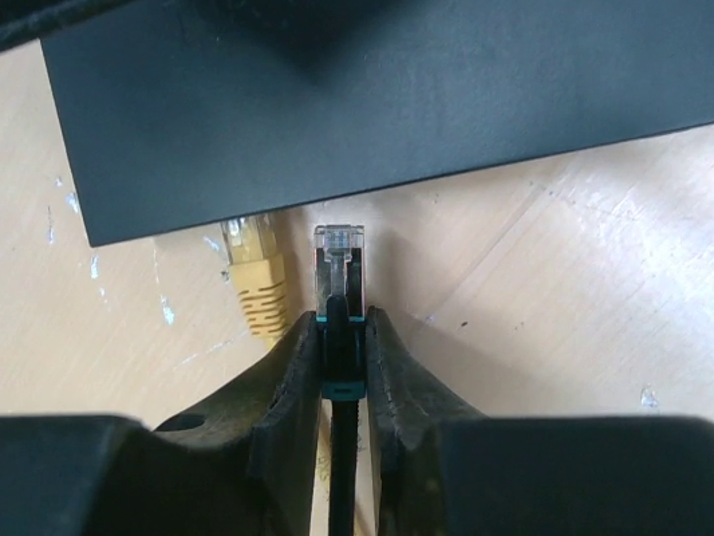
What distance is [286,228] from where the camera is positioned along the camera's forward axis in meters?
0.152

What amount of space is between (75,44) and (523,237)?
12.5cm

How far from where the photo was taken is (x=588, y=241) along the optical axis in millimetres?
126

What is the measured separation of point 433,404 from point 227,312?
98mm

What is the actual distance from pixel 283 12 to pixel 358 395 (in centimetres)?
8.9

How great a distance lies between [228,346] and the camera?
0.166 metres

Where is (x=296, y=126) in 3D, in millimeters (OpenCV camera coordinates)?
(-14, -32, 119)

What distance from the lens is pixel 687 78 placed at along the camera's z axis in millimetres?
92

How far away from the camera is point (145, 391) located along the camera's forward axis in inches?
7.12

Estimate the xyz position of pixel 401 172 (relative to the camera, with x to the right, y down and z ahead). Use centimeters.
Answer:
(1.0, -2.1, 11.3)

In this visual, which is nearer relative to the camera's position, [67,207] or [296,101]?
[296,101]

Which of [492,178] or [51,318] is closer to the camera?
[492,178]

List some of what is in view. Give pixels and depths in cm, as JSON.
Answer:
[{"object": "yellow plug", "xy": [252, 279], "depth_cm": 14.3}, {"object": "black flat switch", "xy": [469, 48], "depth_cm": 10.4}]

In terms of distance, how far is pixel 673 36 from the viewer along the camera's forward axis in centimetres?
9.2

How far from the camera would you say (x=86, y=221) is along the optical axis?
145 mm

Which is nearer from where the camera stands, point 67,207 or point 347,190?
point 347,190

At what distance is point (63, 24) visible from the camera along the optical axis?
73 mm

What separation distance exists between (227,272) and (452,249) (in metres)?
0.068
